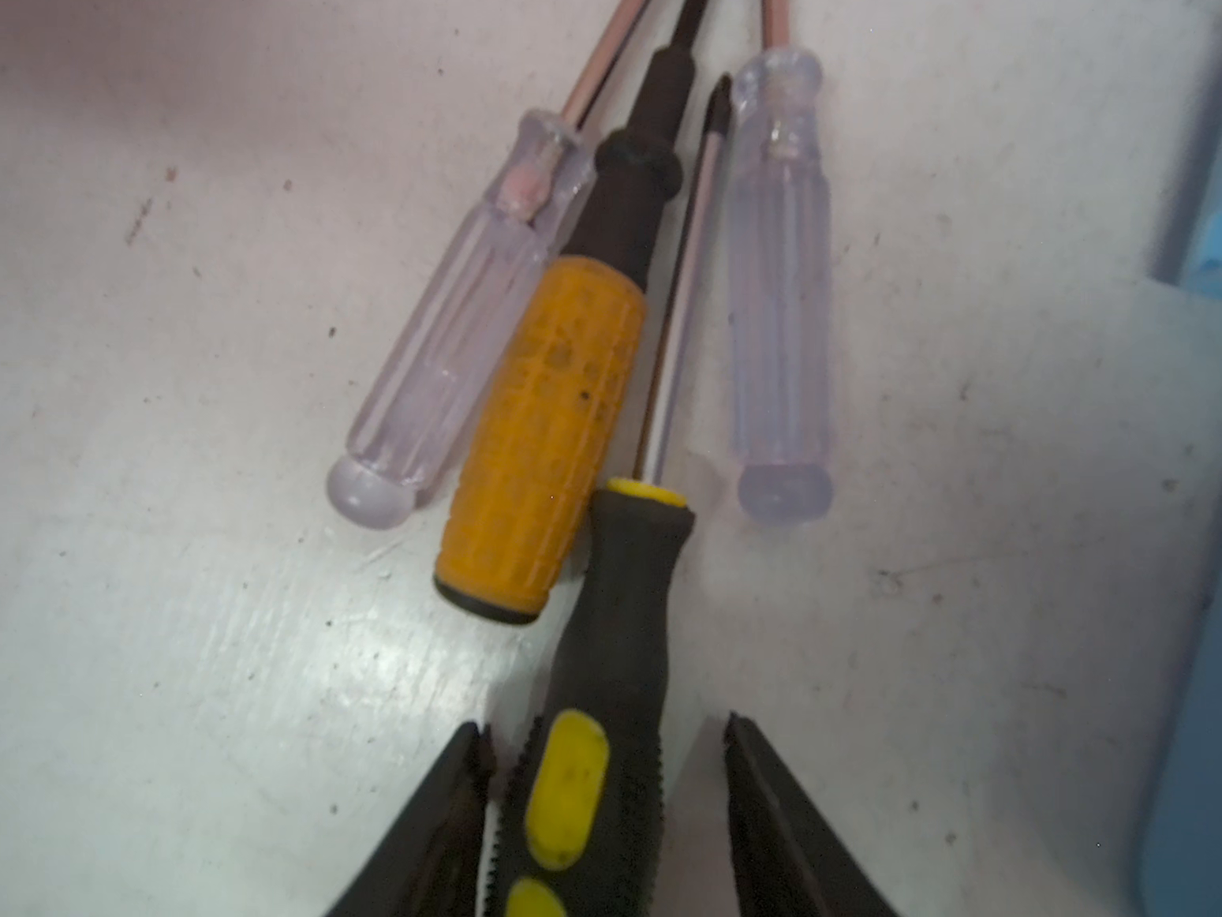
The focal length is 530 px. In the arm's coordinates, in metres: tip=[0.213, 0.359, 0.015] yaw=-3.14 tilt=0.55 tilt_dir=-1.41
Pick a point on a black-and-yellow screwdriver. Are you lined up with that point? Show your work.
Black-and-yellow screwdriver: pixel (631, 601)
Going straight down, the gripper lands at: (589, 750)
Error right in the image ≈ 0.008 m
Error up in the image ≈ 0.026 m
Image right, in the arm's axes = (cos(yaw), sin(yaw)) = (cos(-3.14), sin(-3.14)) = (-1.000, -0.002)
Image up, in the arm's axes = (-sin(yaw), cos(yaw)) = (0.002, -1.000)
Move = error right · image right + error up · image up = 0.008 · (-1.000, -0.002) + 0.026 · (0.002, -1.000) = (-0.008, -0.026) m
Target = tip + move = (0.213, 0.359) + (-0.008, -0.026) = (0.205, 0.333) m
Distance to move = √((-0.008)² + (-0.026)²) = 0.027 m
Lined up (within 0.02 m)? 0.027 ≥ 0.02, so no
